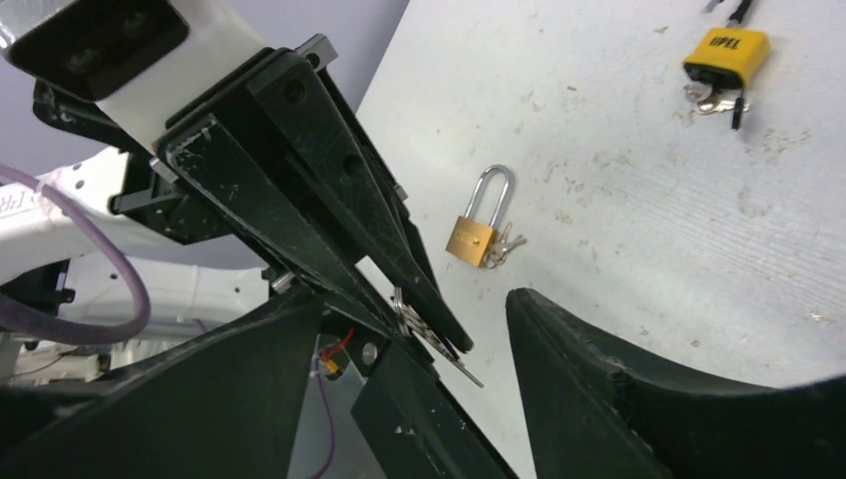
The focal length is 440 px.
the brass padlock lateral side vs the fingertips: right
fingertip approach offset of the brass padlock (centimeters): 23.2
